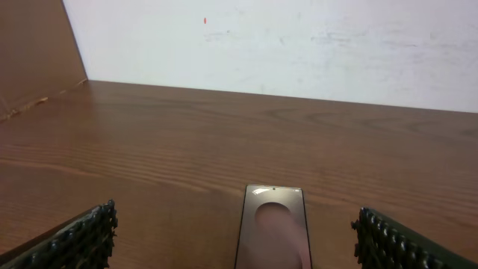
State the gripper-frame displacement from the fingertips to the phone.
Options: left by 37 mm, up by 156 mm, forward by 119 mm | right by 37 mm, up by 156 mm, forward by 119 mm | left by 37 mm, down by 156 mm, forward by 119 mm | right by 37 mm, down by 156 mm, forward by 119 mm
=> right by 37 mm, down by 156 mm, forward by 119 mm
